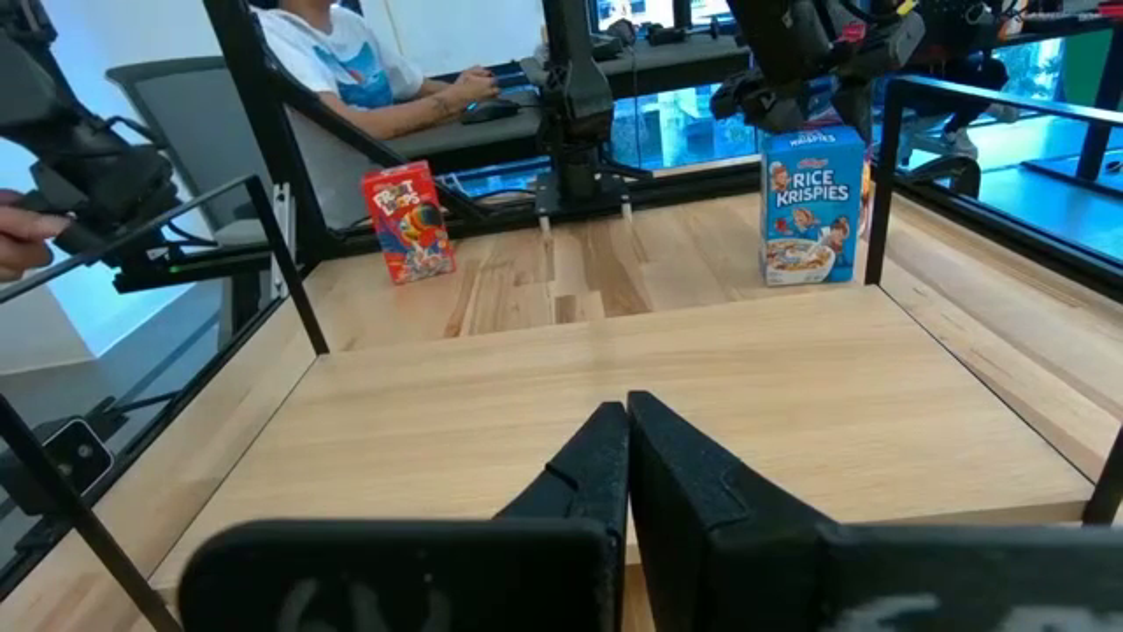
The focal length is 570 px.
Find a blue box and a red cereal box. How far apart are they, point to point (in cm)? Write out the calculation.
Blue box: at (813, 160), depth ≈ 45.0 cm
Red cereal box: at (399, 190), depth ≈ 60.8 cm
Gap in the image plane ≈ 37.5 cm
Depth gap = 60.8 - 45.0 = 15.8 cm
Straight-line distance = sqrt(gap in the image plane^2 + depth gap^2) = sqrt(37.5^2 + 15.8^2) = 40.7 cm
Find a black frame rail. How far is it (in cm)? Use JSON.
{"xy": [909, 88], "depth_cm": 32.2}
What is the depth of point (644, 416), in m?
0.09
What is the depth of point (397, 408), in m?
0.35
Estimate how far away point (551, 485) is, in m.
0.07
